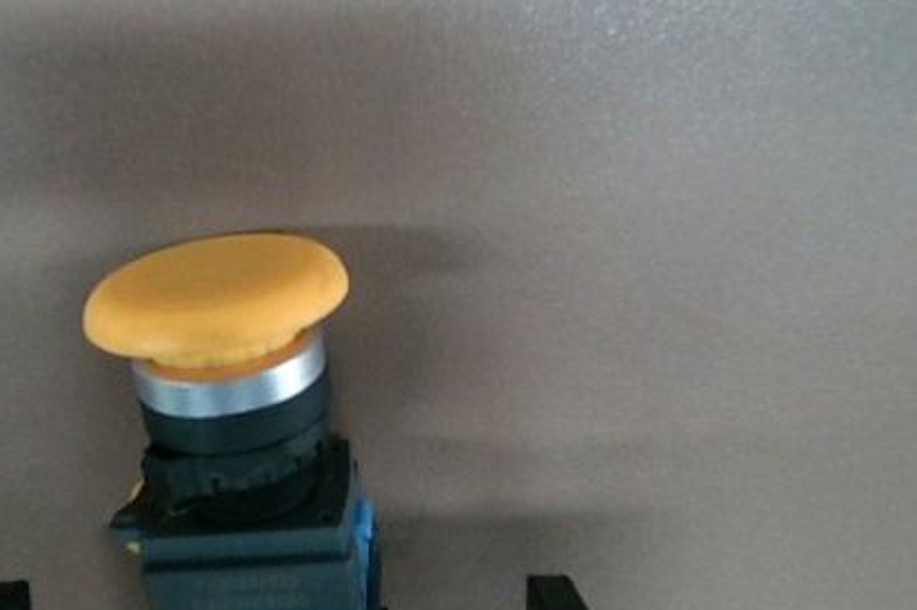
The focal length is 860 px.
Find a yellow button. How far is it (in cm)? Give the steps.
Location: (205, 302)
Opposite edges: (86, 324), (347, 281)
Size in the image = √((347 − 86)² + (324 − 281)²) = 265 px
Actual size ≈ 3.8 cm
Distance = focal length × actual size / size in the image = 860 × 3.8 / 265 = 12.3 cm
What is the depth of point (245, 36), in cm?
13.5
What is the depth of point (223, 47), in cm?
13.6
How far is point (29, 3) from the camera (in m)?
0.135
